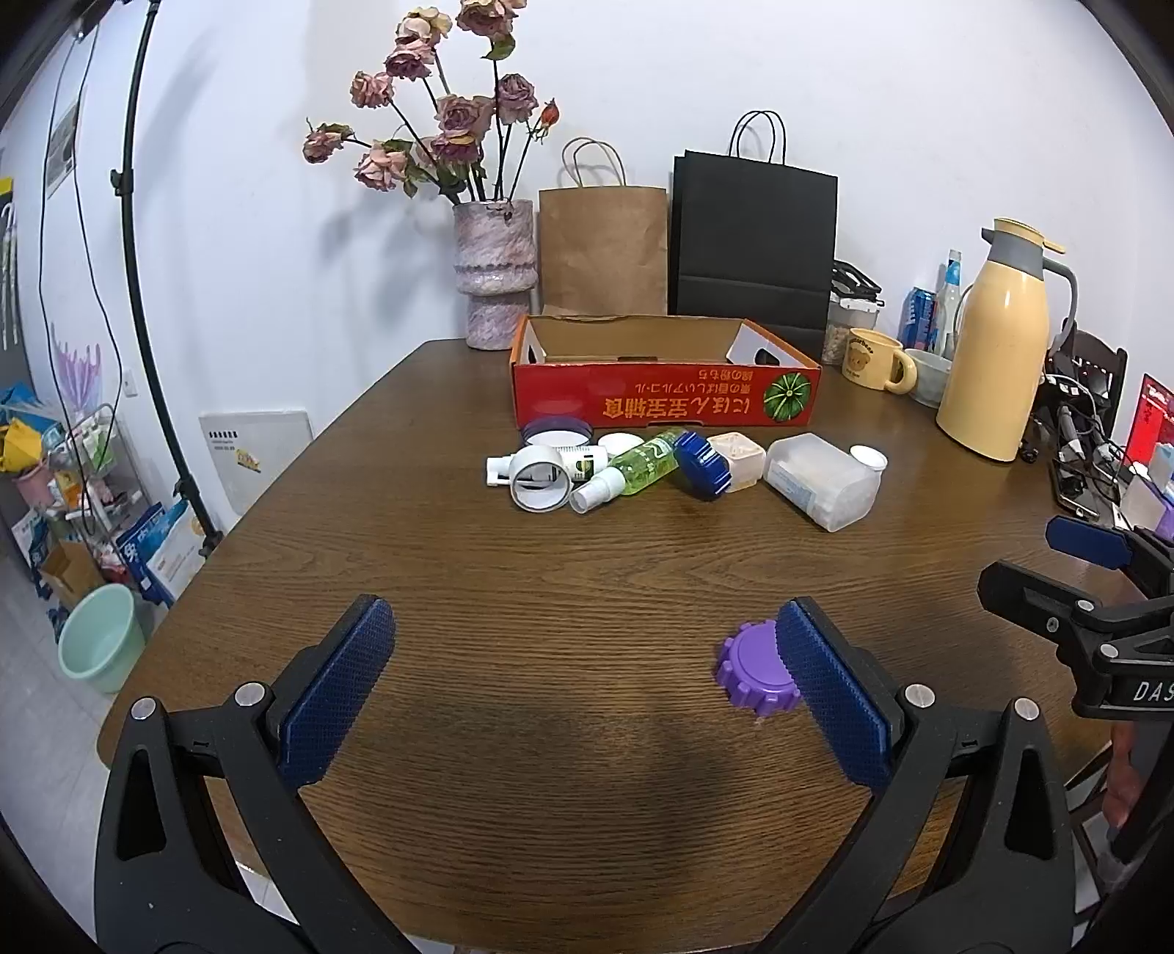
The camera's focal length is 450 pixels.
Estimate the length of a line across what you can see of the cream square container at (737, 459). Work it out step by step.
Physical span ≈ 4.8 cm
Edge pixels: (732, 432), (750, 486)
Span in pixels = √((750 - 732)² + (486 - 432)²) = 57 px
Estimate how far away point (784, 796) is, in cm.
14.7
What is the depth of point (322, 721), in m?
0.07
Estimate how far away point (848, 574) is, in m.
0.27
